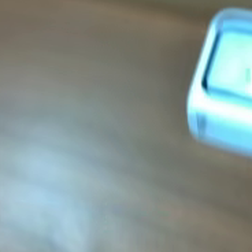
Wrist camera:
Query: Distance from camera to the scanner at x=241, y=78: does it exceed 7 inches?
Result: Yes.
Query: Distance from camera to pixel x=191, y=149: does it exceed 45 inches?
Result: No.
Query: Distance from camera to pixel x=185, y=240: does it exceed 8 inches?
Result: Yes.
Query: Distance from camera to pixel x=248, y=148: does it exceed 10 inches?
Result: Yes.
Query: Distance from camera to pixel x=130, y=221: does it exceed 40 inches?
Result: No.
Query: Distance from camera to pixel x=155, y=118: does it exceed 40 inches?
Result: No.
